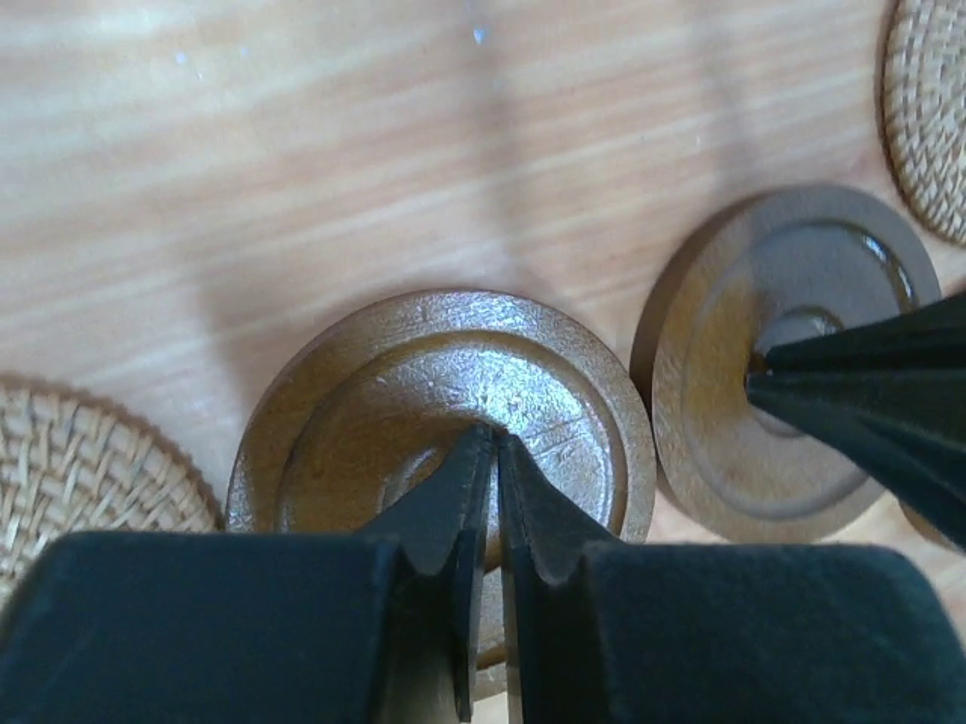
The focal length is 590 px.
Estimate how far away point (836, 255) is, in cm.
17.1
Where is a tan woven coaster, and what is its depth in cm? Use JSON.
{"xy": [924, 74], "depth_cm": 17.4}
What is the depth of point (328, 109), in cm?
13.0
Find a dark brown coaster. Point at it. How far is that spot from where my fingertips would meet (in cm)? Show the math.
Where the fingertips would meet: at (489, 440), depth ≈ 14.9 cm
Dark brown coaster: at (356, 421), depth ≈ 13.6 cm
Ahead = object depth − fingertip depth = 13.6 − 14.9 = -1.3 cm
Right of the fingertips ≈ -3.1 cm
Down from the fingertips ≈ -0.6 cm
Total distance = √(ahead² + right² + down²) = √((-1.3)² + (-3.1)² + (-0.6)²) = 3.4 cm
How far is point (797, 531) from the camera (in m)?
0.182
